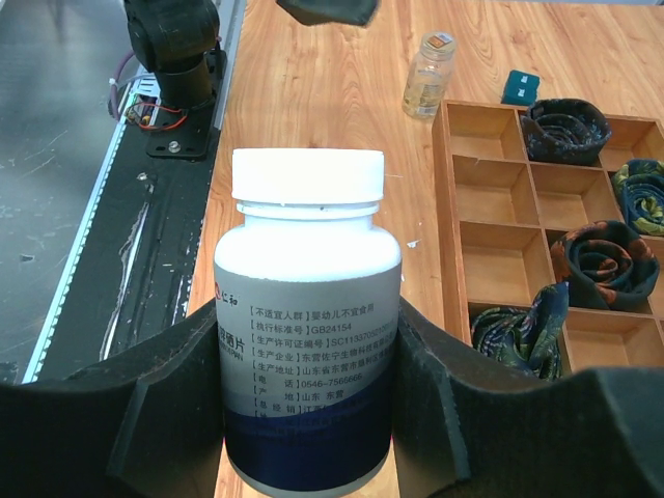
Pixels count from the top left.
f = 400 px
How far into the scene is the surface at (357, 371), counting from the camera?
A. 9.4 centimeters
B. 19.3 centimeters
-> A
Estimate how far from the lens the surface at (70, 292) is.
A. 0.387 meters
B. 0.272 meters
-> A
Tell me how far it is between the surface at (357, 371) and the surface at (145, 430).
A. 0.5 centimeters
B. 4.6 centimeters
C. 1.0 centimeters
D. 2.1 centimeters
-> B
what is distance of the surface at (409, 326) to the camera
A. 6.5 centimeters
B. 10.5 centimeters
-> B
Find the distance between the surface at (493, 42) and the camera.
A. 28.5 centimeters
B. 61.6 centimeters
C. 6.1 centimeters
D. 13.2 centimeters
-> B
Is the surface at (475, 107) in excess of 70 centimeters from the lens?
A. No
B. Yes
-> A
